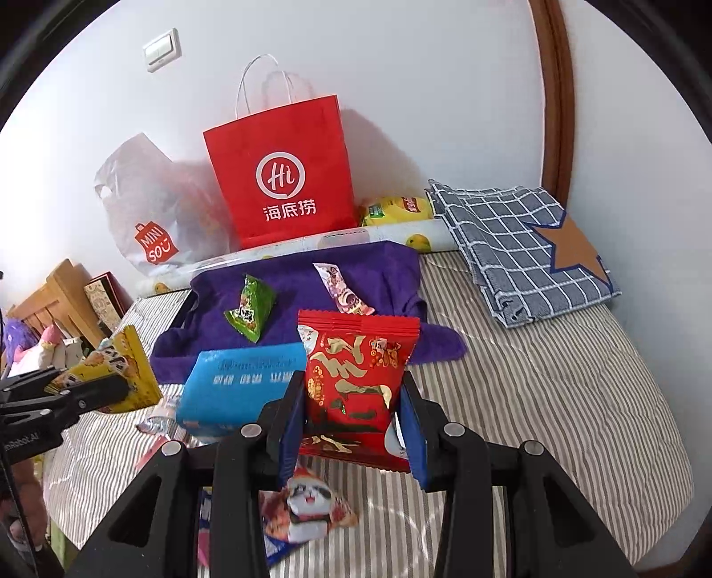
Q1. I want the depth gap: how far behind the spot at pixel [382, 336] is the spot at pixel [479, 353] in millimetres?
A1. approximately 169 mm

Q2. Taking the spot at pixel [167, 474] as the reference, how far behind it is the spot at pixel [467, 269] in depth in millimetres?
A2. approximately 352 mm

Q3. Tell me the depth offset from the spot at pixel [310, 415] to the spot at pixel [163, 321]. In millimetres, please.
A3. approximately 312 mm

